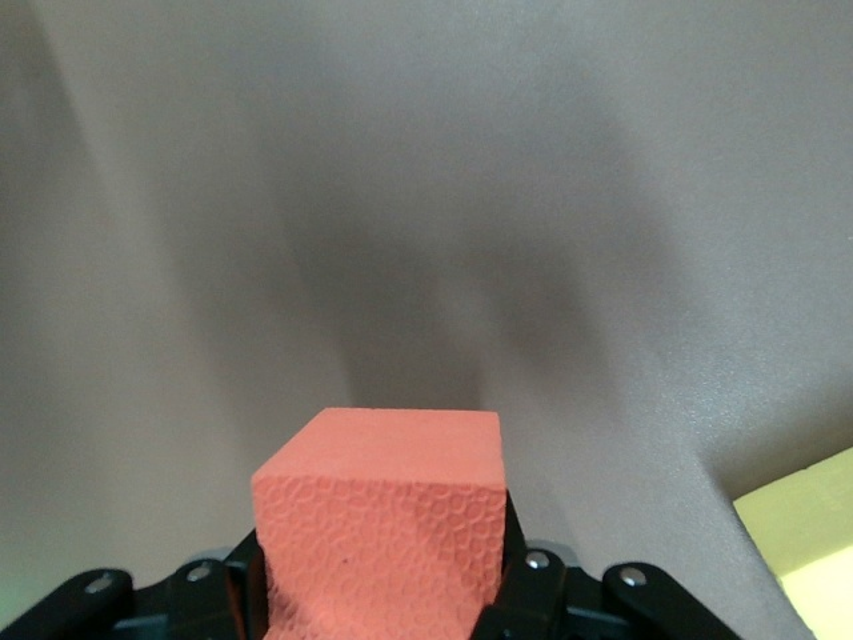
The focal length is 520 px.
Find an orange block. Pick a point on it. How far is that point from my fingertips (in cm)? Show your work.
Where the fingertips would meet: at (395, 509), depth ≈ 16.4 cm
Orange block: at (380, 506), depth ≈ 11.6 cm
Forward = object depth - fingertip depth = 11.6 - 16.4 = -4.8 cm
Right of the fingertips ≈ 0.0 cm
Down from the fingertips ≈ -1.8 cm
Distance = √(forward² + right² + down²) = √((-4.8)² + 0.0² + (-1.8)²) = 5.1 cm
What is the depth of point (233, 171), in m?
0.277
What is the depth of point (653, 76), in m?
0.207
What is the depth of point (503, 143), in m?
0.229
